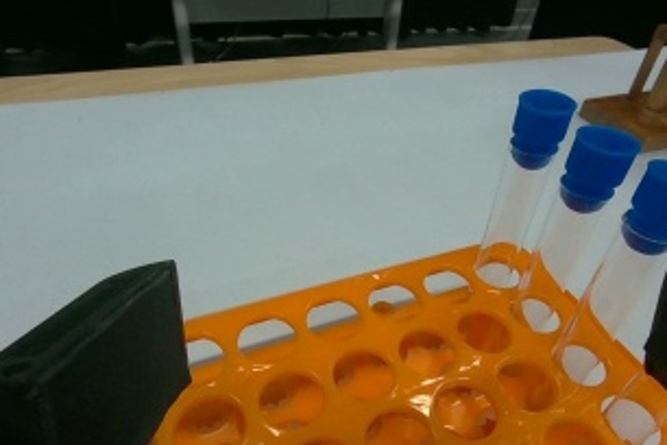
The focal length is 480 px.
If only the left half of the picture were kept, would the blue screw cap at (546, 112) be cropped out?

Yes.

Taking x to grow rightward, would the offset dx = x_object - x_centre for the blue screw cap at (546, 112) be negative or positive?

Positive.

